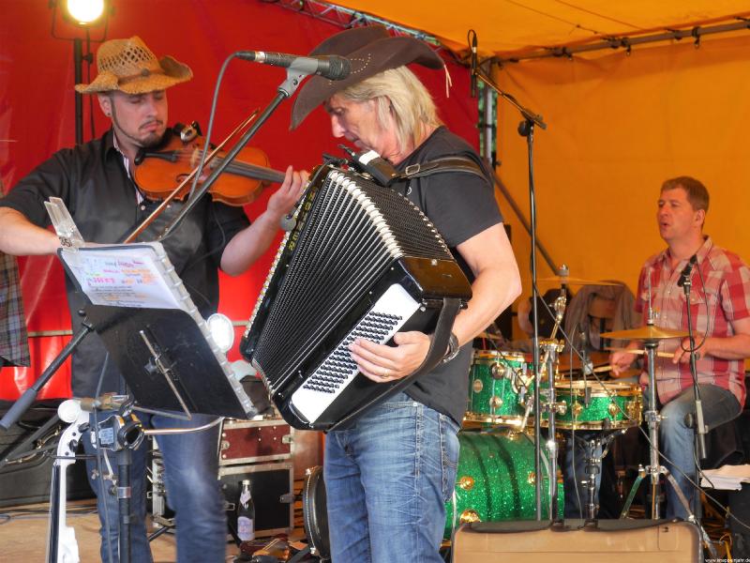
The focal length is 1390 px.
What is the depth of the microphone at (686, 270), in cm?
485.0
